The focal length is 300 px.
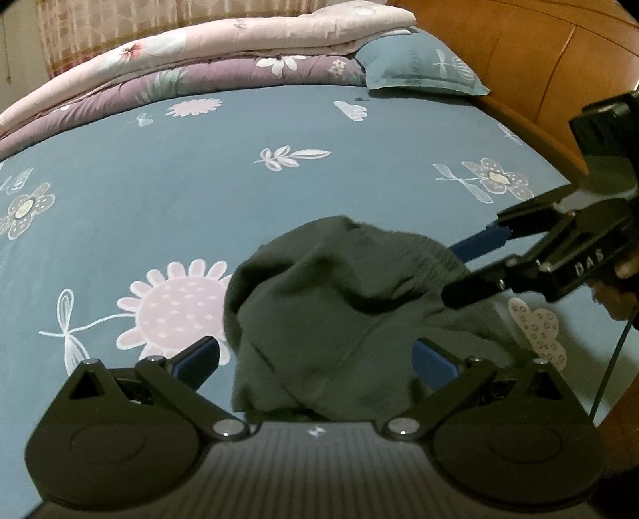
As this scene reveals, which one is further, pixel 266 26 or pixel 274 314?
pixel 266 26

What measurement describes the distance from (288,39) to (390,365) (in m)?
0.898

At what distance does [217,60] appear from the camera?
2.220ft

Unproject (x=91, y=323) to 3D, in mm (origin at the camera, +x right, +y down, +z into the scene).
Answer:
(-236, 57, 243)

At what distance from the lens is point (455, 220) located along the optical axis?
0.384 meters

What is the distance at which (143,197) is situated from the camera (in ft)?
1.250

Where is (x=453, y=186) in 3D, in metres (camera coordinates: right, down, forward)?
(0.228, -0.138, 0.444)

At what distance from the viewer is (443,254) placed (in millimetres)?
232

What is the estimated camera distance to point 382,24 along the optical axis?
26.91 inches

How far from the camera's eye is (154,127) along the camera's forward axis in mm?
550

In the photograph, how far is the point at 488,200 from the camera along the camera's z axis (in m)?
0.429

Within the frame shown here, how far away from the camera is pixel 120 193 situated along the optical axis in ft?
1.270

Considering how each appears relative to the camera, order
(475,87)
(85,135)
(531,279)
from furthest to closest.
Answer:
(475,87), (85,135), (531,279)

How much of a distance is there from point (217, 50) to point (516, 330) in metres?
0.939

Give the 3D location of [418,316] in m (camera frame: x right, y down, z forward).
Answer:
(0.074, 0.033, 0.204)

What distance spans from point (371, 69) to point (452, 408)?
91.2cm

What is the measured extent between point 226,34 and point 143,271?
740mm

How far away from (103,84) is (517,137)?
1254 mm

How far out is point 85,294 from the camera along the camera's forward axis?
0.264 meters

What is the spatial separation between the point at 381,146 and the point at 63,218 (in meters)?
0.572

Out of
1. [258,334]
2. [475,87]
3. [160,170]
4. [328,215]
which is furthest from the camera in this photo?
[475,87]

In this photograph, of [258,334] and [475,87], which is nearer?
[258,334]

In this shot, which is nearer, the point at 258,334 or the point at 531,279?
the point at 531,279
